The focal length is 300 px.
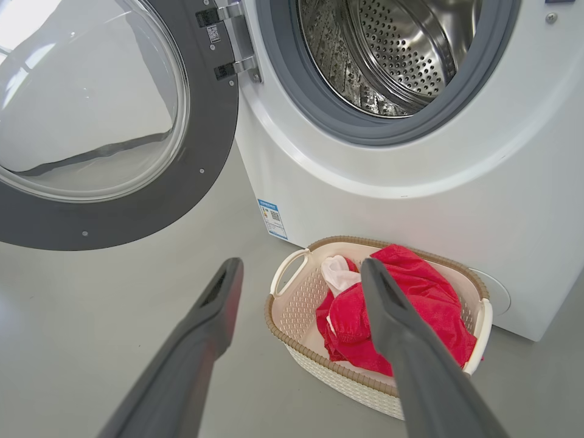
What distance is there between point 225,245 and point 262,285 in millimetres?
196

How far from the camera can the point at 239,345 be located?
0.566 meters

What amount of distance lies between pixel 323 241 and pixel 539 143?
0.341 metres

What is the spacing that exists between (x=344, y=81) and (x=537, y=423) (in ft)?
1.915

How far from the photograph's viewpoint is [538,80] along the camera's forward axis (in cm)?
27.5

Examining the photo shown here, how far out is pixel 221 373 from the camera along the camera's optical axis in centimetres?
52.8

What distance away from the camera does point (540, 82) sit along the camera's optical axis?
27.5 centimetres

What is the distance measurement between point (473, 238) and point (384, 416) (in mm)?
277

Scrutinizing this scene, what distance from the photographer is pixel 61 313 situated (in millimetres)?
739

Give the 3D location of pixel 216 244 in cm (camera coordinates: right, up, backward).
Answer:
(-20.9, -7.1, -82.7)

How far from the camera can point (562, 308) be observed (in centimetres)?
47.2

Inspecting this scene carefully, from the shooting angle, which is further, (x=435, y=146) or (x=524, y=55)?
(x=435, y=146)

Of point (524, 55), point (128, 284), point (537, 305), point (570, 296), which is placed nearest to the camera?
point (524, 55)

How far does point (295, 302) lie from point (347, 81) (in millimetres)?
407

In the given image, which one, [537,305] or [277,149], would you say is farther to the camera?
[277,149]

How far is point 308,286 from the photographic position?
21.47 inches

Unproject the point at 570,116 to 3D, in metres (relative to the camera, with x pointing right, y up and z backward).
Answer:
(0.254, 0.094, -0.262)

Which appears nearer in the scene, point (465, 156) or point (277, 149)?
point (465, 156)

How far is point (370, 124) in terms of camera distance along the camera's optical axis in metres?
0.458

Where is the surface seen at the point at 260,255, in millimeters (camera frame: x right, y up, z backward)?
(-81, -92, -760)

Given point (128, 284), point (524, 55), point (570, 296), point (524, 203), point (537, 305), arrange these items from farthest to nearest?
point (128, 284) > point (570, 296) > point (537, 305) > point (524, 203) > point (524, 55)

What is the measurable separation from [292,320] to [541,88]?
1.456ft

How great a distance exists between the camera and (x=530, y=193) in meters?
0.325
